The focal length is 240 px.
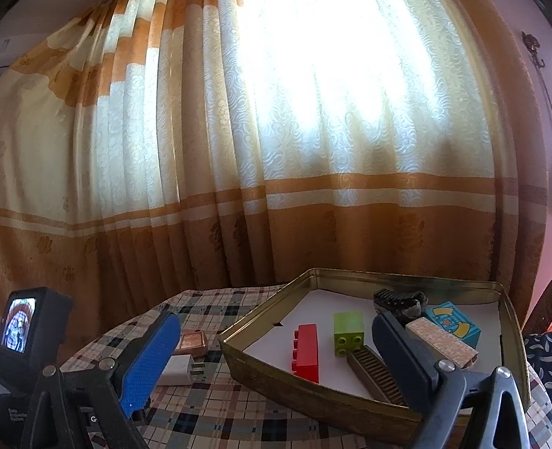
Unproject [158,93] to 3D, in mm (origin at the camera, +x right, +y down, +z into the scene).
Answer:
(-378, -437, 624)

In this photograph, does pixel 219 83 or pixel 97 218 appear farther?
pixel 97 218

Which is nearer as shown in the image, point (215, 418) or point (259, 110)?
point (215, 418)

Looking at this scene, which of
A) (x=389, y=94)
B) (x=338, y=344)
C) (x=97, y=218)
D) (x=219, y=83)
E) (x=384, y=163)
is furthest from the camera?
(x=97, y=218)

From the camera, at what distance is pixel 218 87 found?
0.567 metres

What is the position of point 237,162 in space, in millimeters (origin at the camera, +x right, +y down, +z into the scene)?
(-93, -155, 570)

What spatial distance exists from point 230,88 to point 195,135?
6.09 inches

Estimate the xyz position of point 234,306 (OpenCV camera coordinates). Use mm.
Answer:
(-68, 133, 367)

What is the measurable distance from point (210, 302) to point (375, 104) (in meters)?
0.521

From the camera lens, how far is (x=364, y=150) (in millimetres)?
477

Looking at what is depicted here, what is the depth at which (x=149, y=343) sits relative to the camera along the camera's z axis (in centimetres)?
7.3

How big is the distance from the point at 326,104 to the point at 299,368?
0.465 m

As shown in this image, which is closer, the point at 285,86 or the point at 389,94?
the point at 389,94

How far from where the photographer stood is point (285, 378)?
15.7cm

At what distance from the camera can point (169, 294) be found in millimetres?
790

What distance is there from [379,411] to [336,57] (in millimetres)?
595

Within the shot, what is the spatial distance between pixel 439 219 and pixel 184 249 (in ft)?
2.304

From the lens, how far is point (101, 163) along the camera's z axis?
0.920 m

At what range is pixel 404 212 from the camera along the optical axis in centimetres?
41.6

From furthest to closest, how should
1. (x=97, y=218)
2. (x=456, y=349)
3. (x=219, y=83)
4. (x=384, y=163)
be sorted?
(x=97, y=218) → (x=219, y=83) → (x=384, y=163) → (x=456, y=349)

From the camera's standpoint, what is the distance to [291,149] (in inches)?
20.69

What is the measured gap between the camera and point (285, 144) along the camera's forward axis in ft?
1.689

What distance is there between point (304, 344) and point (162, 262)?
708mm
